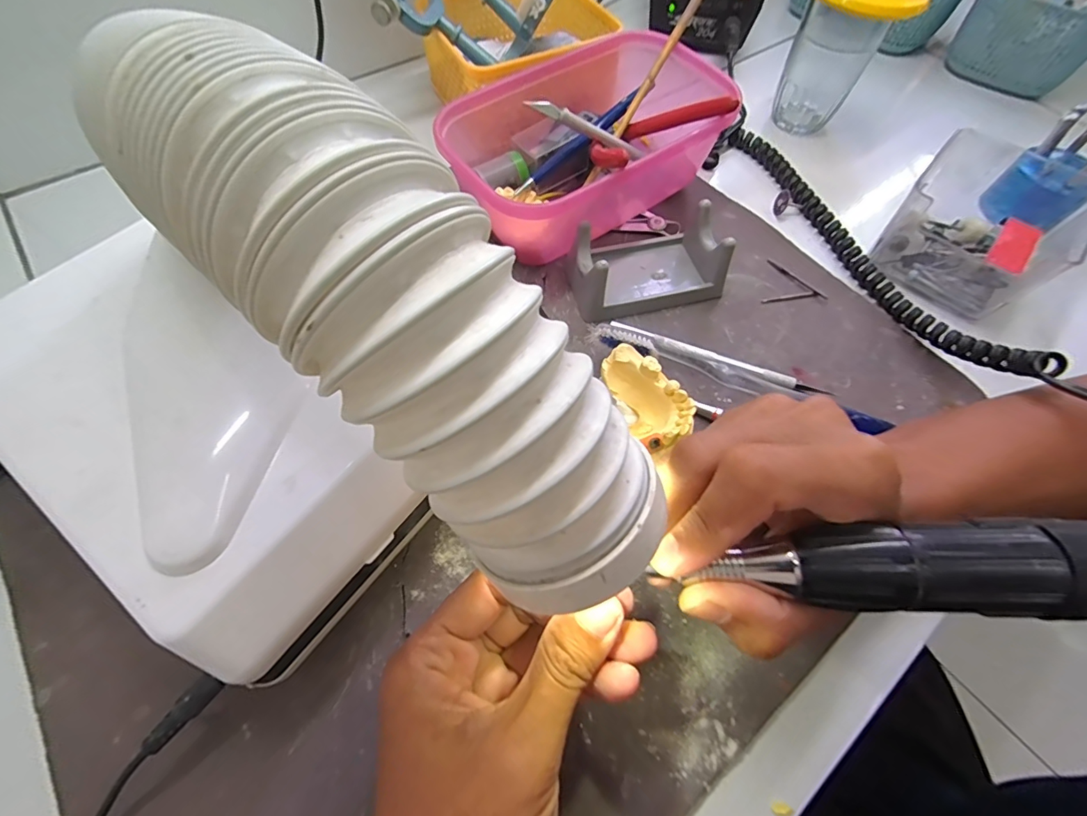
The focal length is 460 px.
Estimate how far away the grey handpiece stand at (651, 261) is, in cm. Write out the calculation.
Edge pixels: (568, 276), (736, 243)
Real span ≈ 11.1 cm
Span in the image = √((736 − 568)² + (276 − 243)²) = 171 px
Depth = focal length × real span / span in the image = 460 × 11.1 / 171 = 29.9 cm
